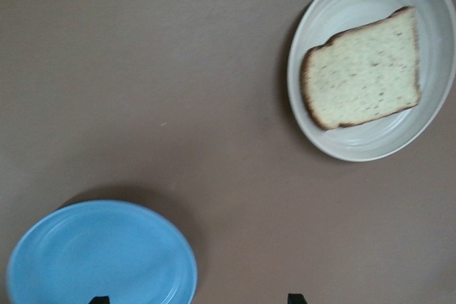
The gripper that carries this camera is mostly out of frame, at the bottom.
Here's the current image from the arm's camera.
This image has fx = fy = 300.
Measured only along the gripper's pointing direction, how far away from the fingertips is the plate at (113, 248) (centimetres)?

17.3

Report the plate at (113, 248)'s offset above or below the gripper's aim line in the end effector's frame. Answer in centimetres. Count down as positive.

2.2

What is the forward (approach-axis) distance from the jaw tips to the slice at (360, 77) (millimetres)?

178

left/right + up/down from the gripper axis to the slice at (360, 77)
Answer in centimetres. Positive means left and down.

[-16.5, -16.9]

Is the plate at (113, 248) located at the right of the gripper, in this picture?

Nope

